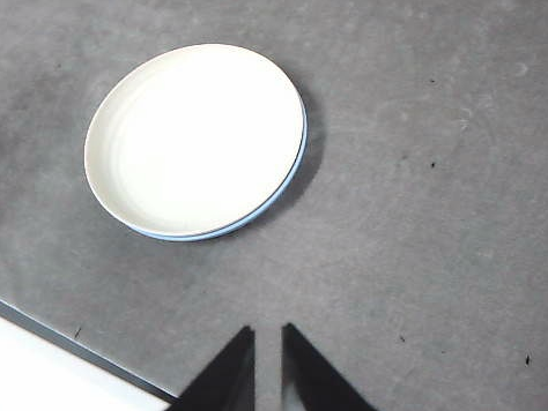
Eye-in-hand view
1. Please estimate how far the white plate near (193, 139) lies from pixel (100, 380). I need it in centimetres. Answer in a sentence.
That's roughly 23 centimetres.
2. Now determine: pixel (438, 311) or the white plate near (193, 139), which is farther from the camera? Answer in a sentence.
The white plate near (193, 139), it's more distant.
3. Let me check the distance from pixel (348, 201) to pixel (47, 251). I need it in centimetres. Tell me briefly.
28 centimetres or so.
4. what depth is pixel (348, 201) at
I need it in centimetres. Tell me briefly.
Maybe 44 centimetres.
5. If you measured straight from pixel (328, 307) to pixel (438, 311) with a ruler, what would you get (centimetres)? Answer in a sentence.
They're about 8 centimetres apart.
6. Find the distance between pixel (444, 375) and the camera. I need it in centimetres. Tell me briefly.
36 centimetres from the camera.
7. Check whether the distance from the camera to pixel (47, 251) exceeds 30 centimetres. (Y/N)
Y
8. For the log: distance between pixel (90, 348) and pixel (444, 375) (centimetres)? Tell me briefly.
Around 28 centimetres.
